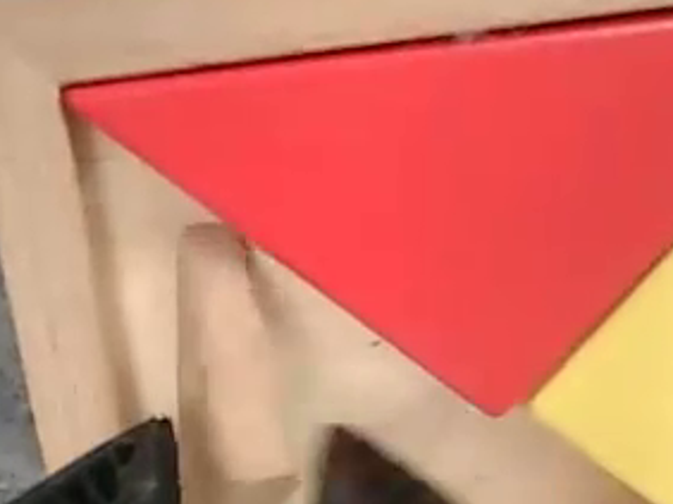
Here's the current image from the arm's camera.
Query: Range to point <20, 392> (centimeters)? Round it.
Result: Around 14 cm
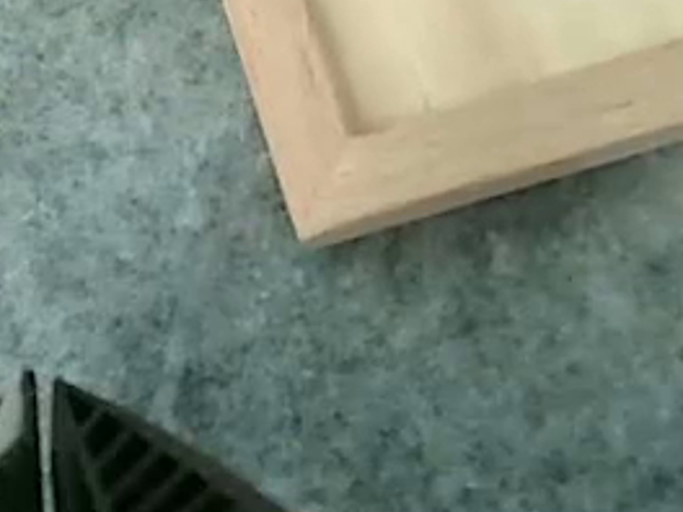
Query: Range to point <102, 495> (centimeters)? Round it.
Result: Around 10 cm
